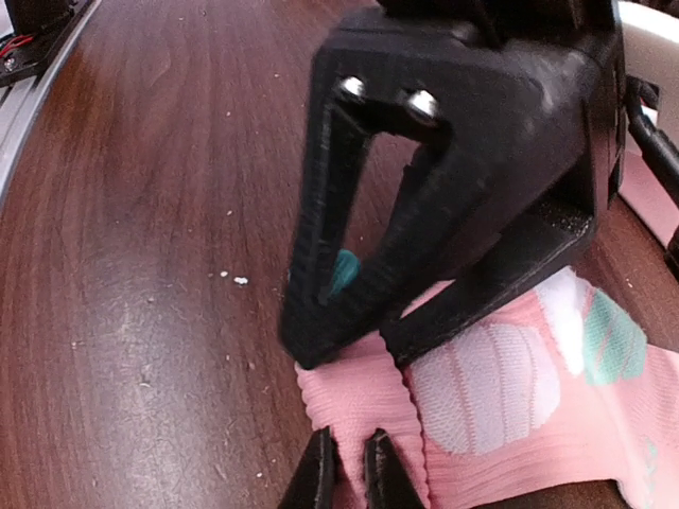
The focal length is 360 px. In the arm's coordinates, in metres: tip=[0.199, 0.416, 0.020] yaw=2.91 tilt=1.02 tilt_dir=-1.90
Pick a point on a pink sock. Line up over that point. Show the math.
Pink sock: at (550, 395)
Going straight down, the gripper lands at: (350, 444)
Gap right in the image ~ 0.074 m
Gap up in the image ~ 0.011 m
Image right, in the arm's axes = (cos(yaw), sin(yaw)) = (cos(2.91), sin(2.91)) = (-0.973, 0.230)
Image up, in the arm's axes = (-sin(yaw), cos(yaw)) = (-0.230, -0.973)
Move = gap right * image right + gap up * image up = 0.074 * (-0.973, 0.230) + 0.011 * (-0.230, -0.973) = (-0.075, 0.006) m
New position = tip + move = (0.199, 0.416) + (-0.075, 0.006) = (0.124, 0.422) m
Distance to move = sqrt((-0.075)**2 + 0.006**2) = 0.075 m
Already lined up (within 0.02 m)? 0.075 >= 0.02, so no
